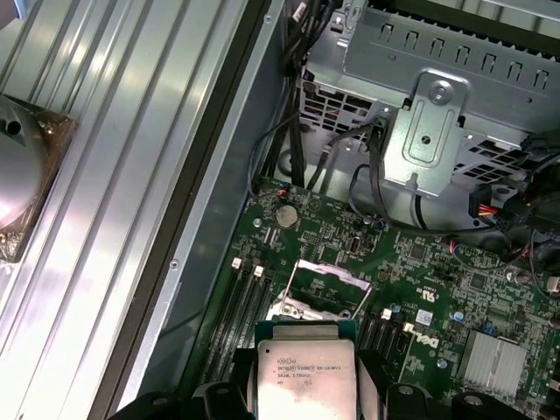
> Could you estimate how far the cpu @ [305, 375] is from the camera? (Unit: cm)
Roughly 15.4 centimetres.
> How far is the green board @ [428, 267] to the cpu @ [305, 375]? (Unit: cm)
Estimated: 20.1 centimetres.
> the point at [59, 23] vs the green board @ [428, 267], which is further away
The point at [59, 23] is farther.
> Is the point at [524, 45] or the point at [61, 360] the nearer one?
The point at [524, 45], by the look of it.
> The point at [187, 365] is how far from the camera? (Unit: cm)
Approximately 30.9 centimetres.
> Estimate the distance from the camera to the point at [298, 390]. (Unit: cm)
Looks like 15.3 centimetres.
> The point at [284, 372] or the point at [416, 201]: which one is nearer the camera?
The point at [284, 372], by the look of it.
